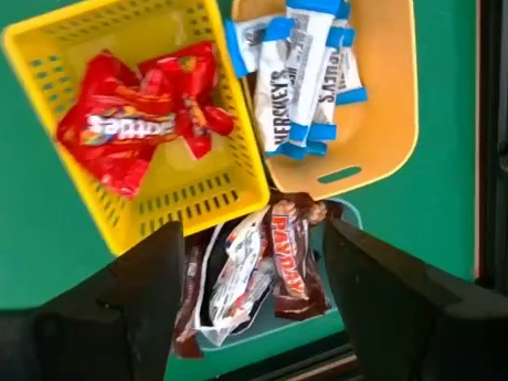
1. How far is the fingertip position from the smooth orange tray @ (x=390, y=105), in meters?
0.198 m, roughly.
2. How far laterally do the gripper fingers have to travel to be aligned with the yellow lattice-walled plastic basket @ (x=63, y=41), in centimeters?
About 10.6 cm left, I think.
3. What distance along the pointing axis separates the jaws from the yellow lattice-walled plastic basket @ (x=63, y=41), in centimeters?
Approximately 14.0 cm.
